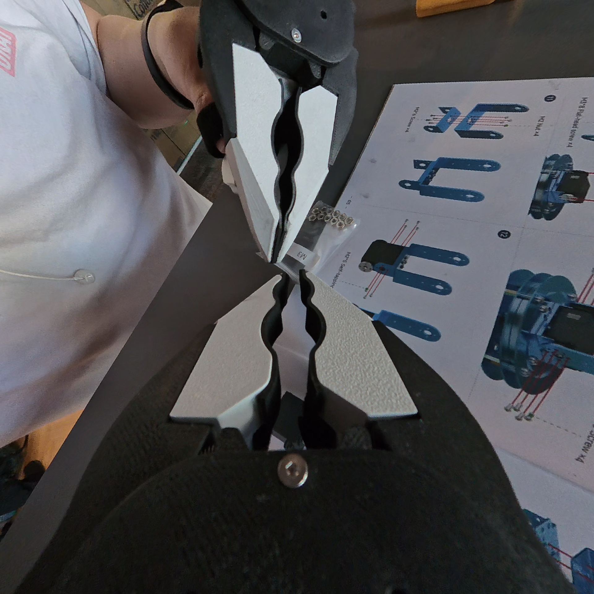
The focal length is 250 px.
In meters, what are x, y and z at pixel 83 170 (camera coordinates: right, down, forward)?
(-0.168, -0.099, 0.196)

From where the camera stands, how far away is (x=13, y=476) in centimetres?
157.0

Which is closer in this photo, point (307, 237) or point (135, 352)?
point (307, 237)

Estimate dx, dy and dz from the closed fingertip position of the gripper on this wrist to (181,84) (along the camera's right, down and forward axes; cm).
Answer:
(-7.9, -13.5, 2.1)

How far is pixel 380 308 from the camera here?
0.134 m

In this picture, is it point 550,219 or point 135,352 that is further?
point 135,352

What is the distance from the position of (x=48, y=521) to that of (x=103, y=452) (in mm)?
201

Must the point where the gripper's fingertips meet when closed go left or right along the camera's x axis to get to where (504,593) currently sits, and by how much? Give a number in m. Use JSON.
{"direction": "right", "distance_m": 0.032}

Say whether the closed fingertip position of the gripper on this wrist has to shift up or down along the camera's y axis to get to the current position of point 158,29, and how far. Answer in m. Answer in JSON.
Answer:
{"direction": "up", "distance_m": 0.169}

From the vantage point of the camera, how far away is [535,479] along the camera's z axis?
9.8 cm

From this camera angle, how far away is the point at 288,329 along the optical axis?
15.3 centimetres

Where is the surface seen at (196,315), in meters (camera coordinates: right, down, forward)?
(-0.073, 0.014, 0.182)

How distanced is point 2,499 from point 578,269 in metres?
2.626

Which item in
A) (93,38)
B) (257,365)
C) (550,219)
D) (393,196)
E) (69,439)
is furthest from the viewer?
(93,38)

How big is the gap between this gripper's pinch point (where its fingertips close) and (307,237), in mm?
33

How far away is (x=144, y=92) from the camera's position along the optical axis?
0.777 feet

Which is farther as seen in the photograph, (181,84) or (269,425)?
(181,84)

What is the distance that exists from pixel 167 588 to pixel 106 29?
0.375m

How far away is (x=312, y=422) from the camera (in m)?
0.131

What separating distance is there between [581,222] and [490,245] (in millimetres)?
37

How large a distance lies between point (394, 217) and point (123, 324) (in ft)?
0.783

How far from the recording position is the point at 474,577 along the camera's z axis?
0.125ft

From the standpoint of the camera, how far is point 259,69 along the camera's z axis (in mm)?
123

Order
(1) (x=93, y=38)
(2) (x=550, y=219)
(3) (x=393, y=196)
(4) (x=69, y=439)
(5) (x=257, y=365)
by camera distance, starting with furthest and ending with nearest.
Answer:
(1) (x=93, y=38) > (4) (x=69, y=439) > (3) (x=393, y=196) > (2) (x=550, y=219) > (5) (x=257, y=365)

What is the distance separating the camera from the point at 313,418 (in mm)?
132

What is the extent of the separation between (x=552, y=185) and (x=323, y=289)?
13.0 cm

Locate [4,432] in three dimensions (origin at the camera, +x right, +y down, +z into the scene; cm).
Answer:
(-22.9, 10.7, 19.6)
